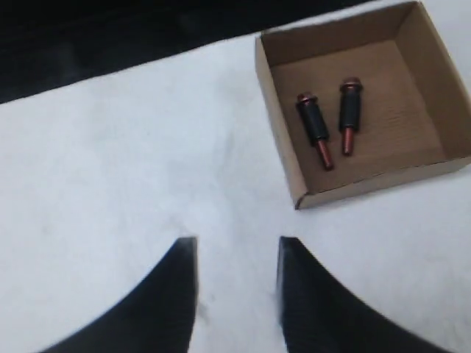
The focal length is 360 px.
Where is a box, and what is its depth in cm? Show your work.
Location: (276, 110)
Endpoints: (346, 18), (389, 187)
Apparent span = sqrt((389 - 346)**2 + (187 - 18)**2) = 174 px
Actual span ~ 14.8 cm
Depth = focal length * actual span / apparent span = 360 * 14.8 / 174 = 30.6 cm
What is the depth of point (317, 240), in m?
0.304
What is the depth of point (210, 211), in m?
0.320
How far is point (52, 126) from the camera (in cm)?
36.4
